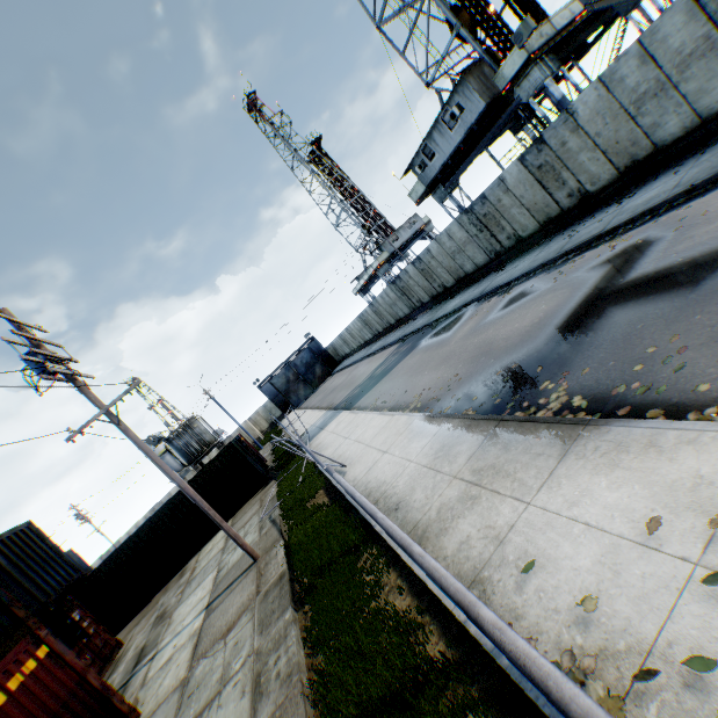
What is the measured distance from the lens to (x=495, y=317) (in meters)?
13.2

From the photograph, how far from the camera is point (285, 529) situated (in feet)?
38.7

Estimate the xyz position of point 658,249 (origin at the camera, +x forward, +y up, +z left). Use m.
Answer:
(7.86, 2.31, -6.34)

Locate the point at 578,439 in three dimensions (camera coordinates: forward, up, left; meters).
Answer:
(4.82, -1.04, -2.84)

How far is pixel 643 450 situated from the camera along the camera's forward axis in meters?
3.94

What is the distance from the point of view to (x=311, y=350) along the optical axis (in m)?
56.2

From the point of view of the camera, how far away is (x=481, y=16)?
19821mm

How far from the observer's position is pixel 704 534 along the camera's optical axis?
2.92m

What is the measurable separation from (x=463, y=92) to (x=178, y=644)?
79.8 feet

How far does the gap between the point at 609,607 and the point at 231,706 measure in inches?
239

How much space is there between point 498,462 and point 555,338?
389 cm

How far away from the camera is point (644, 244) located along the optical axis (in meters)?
8.62

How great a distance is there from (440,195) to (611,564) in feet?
86.4

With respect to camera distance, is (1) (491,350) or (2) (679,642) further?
(1) (491,350)

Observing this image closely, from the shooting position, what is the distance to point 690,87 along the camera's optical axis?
9779 millimetres

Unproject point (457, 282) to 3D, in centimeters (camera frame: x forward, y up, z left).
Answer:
(2294, 474, -610)

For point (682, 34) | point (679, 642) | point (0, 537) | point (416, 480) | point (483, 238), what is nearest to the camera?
point (679, 642)

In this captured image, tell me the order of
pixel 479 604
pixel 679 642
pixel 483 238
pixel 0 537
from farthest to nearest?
pixel 483 238, pixel 0 537, pixel 679 642, pixel 479 604

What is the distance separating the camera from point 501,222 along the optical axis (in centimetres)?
1729

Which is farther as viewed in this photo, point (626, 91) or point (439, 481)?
point (626, 91)

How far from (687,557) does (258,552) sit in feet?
36.3

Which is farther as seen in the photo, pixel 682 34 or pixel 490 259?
pixel 490 259

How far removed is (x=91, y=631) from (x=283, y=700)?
14.4m
